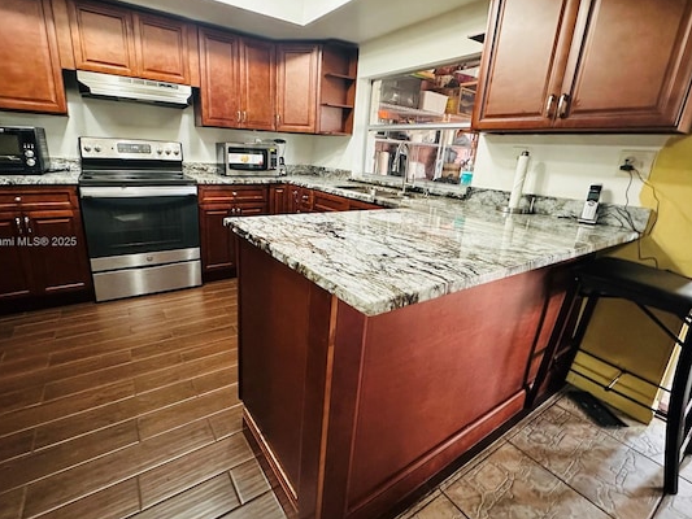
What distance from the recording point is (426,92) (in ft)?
10.4

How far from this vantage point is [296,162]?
3940 mm

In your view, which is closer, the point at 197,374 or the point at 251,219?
the point at 251,219

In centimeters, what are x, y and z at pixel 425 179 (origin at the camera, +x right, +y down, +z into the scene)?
(70, -73, 299)

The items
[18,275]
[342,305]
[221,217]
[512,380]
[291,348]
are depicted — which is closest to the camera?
[342,305]

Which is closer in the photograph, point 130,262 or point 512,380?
point 512,380

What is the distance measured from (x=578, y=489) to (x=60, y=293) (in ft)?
10.7

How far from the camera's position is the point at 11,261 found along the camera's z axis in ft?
7.03

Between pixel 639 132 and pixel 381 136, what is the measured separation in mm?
2135

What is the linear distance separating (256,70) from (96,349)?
2.73 metres

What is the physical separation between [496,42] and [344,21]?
1368mm

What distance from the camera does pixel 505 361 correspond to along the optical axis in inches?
57.9

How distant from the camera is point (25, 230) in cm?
212

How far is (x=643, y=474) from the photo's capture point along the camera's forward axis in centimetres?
152

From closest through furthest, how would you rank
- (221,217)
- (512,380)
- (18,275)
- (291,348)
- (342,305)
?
(342,305), (291,348), (512,380), (18,275), (221,217)

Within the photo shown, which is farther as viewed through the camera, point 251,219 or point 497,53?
point 497,53

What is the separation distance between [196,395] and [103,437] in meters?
0.41

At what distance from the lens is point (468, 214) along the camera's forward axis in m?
1.90

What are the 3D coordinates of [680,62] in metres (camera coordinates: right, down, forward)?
(1.29, -0.77, 1.32)

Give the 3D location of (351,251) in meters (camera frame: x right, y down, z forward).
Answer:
(0.01, -0.03, 0.96)

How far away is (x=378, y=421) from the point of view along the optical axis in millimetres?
1020

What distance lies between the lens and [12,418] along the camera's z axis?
1.44 metres

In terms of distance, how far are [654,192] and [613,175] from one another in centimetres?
19
